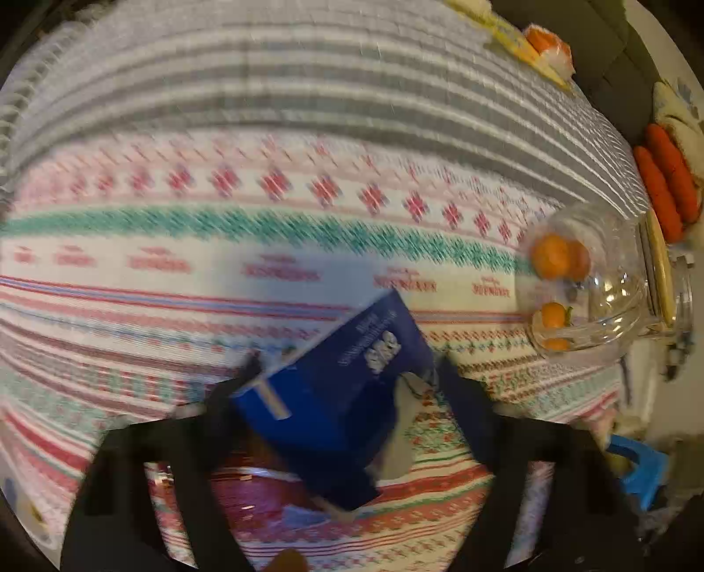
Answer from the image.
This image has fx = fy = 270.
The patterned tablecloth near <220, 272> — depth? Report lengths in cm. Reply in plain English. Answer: The depth of the patterned tablecloth near <220, 272> is 12.4 cm.
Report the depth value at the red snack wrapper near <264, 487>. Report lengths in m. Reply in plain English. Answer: The estimated depth of the red snack wrapper near <264, 487> from the camera is 0.111 m.
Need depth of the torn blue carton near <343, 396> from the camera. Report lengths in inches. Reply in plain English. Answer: The distance between the lens and the torn blue carton near <343, 396> is 3.2 in.
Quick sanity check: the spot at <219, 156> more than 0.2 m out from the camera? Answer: Nope.
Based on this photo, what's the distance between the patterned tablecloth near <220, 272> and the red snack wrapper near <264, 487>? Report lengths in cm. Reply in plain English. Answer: distance from the patterned tablecloth near <220, 272> to the red snack wrapper near <264, 487> is roughly 11.7 cm
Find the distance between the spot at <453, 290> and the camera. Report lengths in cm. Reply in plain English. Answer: The spot at <453, 290> lies at roughly 16.0 cm from the camera.
